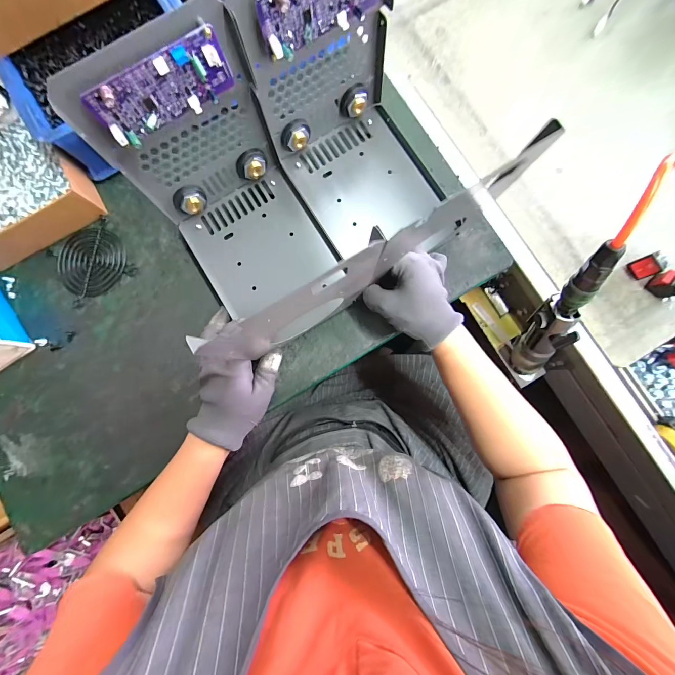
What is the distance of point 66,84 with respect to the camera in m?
0.238

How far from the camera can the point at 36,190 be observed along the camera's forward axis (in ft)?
1.311

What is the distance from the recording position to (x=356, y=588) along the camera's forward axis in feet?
0.724

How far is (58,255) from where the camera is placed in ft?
1.374

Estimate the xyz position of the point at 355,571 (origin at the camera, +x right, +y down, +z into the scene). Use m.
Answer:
(0.013, 0.169, 0.232)

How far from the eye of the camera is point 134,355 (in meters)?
0.404

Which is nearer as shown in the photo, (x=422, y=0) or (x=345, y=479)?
(x=345, y=479)

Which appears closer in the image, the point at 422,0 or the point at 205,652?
the point at 205,652

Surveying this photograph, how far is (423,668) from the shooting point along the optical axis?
176 mm

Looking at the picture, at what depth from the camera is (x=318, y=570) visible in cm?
23.3

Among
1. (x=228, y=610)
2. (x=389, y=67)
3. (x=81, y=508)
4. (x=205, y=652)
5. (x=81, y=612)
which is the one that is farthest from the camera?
(x=389, y=67)

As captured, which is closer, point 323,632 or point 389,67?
point 323,632

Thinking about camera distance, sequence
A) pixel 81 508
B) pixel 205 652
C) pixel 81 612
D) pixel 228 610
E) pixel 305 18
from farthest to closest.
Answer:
pixel 81 508 > pixel 305 18 > pixel 81 612 > pixel 228 610 > pixel 205 652

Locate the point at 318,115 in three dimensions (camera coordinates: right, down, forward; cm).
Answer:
(-2.4, -27.0, 39.0)

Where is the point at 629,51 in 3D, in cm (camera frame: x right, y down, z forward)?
(39.2, -38.3, 43.0)

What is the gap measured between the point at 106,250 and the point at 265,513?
1.261ft

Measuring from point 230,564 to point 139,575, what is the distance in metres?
0.138

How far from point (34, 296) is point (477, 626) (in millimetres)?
576

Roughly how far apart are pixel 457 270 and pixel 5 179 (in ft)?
1.932

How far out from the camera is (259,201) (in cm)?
41.2

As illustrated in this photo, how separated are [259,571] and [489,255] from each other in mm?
411

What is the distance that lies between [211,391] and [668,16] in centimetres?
79.2

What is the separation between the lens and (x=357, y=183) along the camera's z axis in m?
0.414
